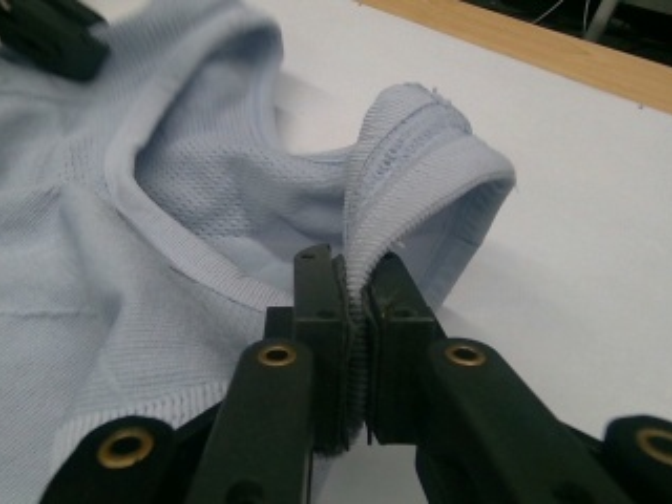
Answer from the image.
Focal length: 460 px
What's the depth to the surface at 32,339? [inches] The surface at 32,339 sits about 6.4 inches away.
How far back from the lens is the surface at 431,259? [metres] Close to 0.164 metres.
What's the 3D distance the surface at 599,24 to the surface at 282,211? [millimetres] ~1560 millimetres
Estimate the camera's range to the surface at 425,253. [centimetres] Estimated at 16.4 centimetres.
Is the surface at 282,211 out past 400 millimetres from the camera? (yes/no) no
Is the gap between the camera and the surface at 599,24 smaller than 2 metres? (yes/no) yes
